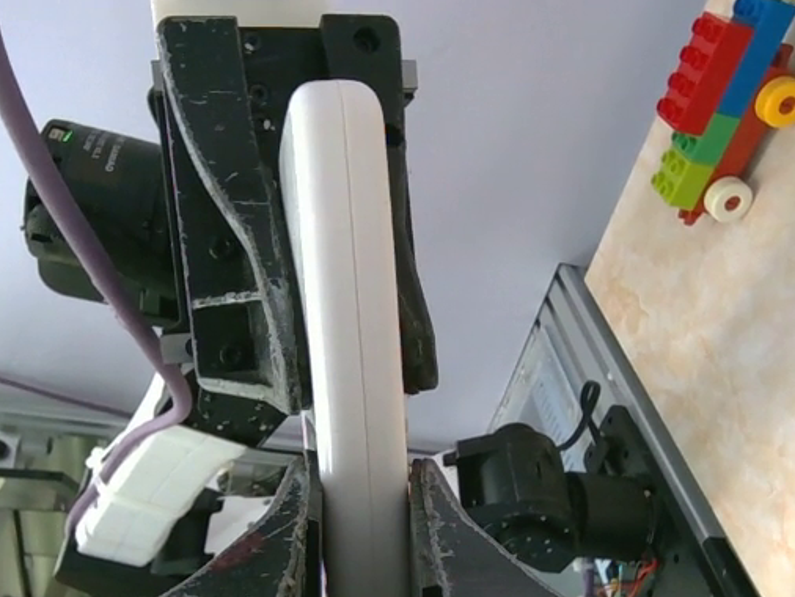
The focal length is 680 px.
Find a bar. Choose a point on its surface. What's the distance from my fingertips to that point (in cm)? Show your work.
Where the fingertips would meet: pixel (378, 471), depth ≈ 14.9 cm
Bar: pixel (346, 277), depth ≈ 11.6 cm
Ahead = object depth - fingertip depth = 11.6 - 14.9 = -3.3 cm
Right of the fingertips ≈ -0.5 cm
Down from the fingertips ≈ -3.7 cm
Straight-line distance = √(ahead² + right² + down²) = √((-3.3)² + (-0.5)² + (-3.7)²) = 5.0 cm
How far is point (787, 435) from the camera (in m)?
0.390
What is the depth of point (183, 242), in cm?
18.9
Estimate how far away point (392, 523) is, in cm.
11.8
